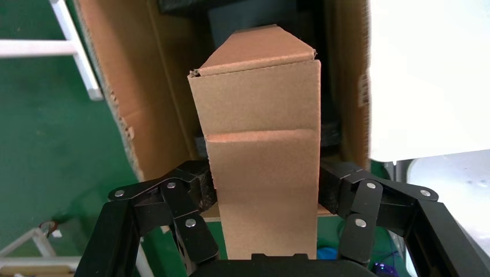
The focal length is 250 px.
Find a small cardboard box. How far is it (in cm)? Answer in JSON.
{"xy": [271, 194], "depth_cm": 13.3}
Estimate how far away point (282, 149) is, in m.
0.120
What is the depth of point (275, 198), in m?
0.133
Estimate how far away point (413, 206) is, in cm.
10.6
